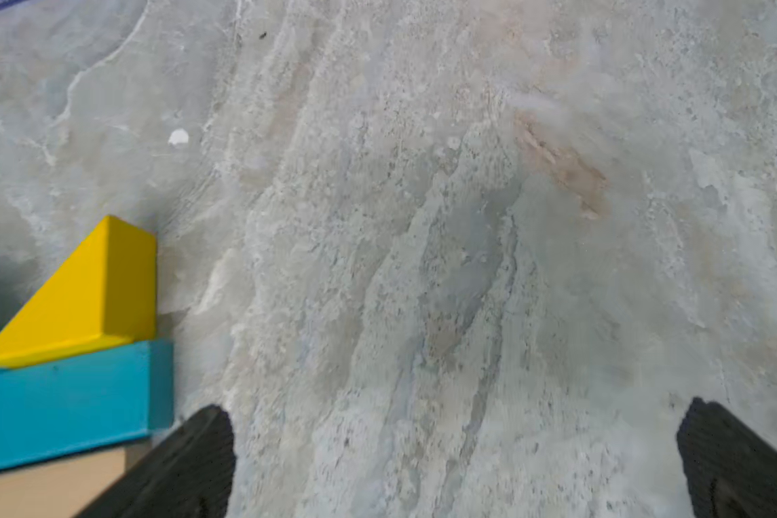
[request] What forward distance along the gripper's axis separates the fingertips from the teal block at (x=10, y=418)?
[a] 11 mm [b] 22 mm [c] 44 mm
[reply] [c]
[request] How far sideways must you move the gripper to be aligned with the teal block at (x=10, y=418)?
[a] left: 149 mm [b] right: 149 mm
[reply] [a]
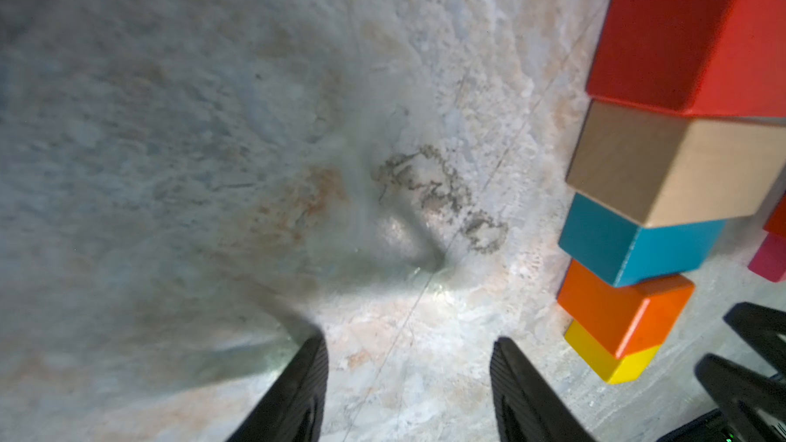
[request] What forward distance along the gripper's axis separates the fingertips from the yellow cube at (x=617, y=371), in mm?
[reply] 11 mm
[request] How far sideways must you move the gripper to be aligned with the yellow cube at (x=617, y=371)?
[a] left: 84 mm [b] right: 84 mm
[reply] [b]
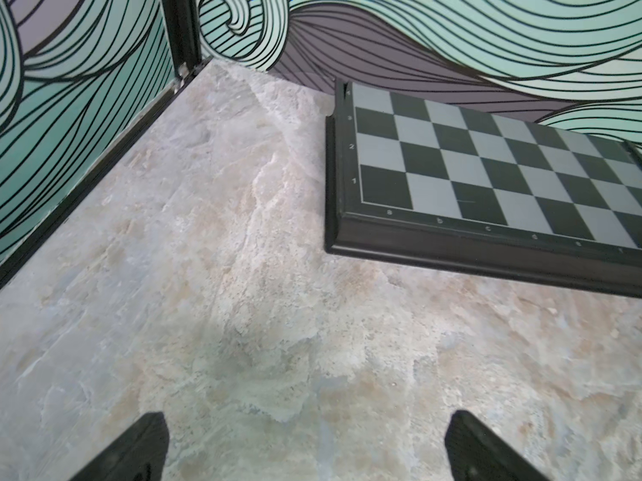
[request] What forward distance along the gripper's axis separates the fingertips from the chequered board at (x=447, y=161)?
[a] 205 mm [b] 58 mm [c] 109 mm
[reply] [a]
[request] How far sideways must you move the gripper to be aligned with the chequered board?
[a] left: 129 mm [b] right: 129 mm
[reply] [b]
